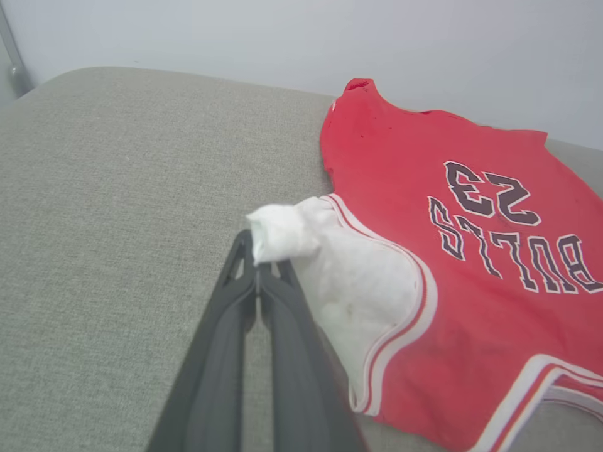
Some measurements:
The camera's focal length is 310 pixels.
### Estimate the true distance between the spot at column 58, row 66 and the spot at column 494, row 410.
918 mm

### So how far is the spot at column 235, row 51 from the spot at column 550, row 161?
561 mm

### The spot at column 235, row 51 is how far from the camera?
605 mm

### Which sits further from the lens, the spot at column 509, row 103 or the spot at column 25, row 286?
the spot at column 509, row 103

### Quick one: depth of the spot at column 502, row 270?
270 mm

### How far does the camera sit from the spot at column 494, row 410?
187 mm

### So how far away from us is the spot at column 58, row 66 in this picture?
624 mm

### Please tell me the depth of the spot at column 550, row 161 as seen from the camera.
420 mm

